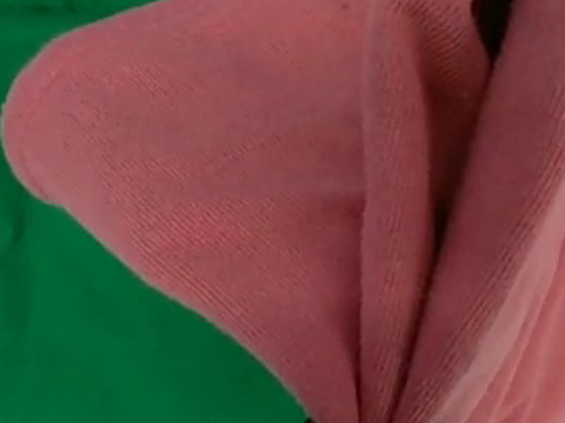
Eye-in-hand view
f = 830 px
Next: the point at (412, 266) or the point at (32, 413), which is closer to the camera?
The point at (412, 266).
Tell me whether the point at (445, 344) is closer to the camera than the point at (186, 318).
Yes.
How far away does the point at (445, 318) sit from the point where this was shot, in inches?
4.8 in.
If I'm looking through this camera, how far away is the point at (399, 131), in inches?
5.2 in.
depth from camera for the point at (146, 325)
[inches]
14.4 in.
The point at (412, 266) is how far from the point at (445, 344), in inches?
0.6 in.
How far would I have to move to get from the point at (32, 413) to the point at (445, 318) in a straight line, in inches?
11.5 in.
